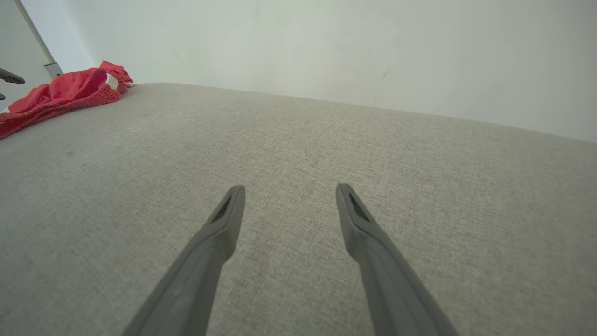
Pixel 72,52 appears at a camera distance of 849 millimetres.
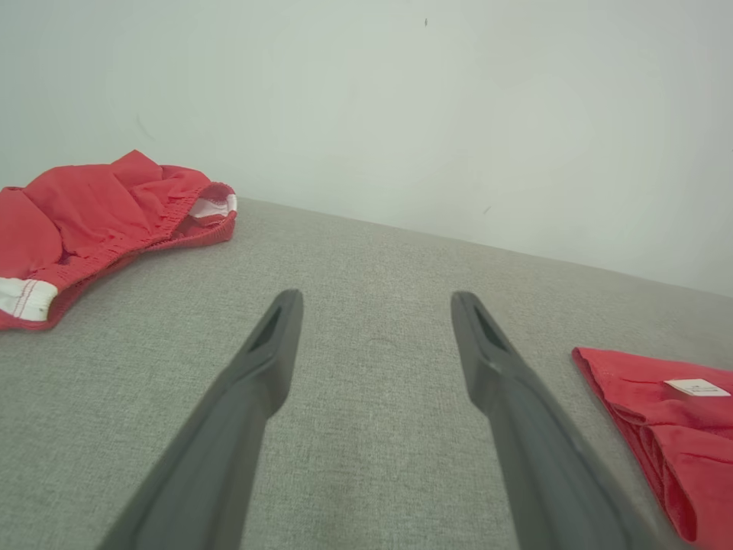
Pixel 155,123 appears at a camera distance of 578 millimetres.
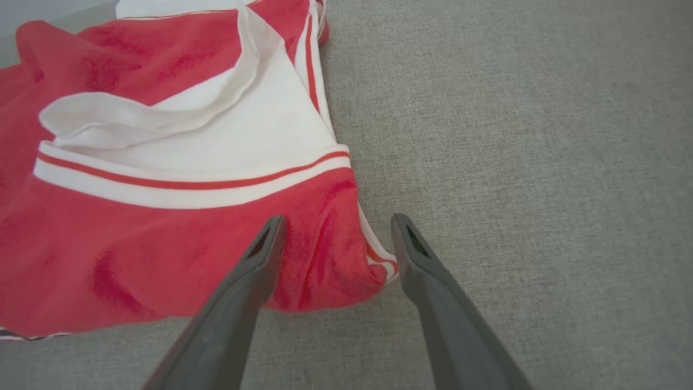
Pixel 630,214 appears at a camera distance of 117 millimetres.
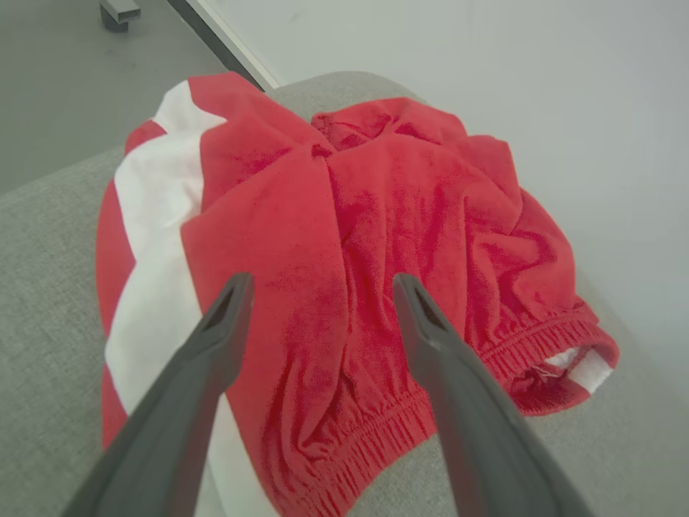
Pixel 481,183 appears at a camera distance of 159 millimetres.
